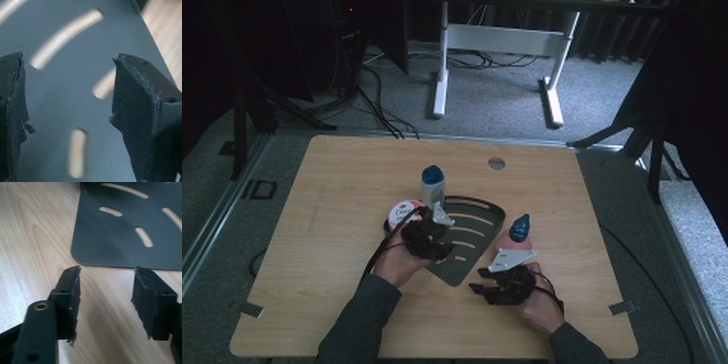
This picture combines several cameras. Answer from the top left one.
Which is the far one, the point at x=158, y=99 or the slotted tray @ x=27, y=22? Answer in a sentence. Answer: The slotted tray @ x=27, y=22 is further away.
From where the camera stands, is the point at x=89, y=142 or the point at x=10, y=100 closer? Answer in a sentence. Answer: The point at x=10, y=100 is in front.
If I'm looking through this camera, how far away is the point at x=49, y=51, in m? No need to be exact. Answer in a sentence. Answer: That's 0.18 metres.
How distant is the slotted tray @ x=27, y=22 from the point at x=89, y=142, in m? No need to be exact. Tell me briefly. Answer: Close to 0.08 metres.
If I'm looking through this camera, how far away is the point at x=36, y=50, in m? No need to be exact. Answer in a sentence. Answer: The depth is 0.17 metres.
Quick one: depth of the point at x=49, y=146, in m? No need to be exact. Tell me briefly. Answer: About 0.16 metres from the camera.
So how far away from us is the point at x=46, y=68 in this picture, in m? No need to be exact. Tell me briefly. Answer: 0.17 metres, roughly.
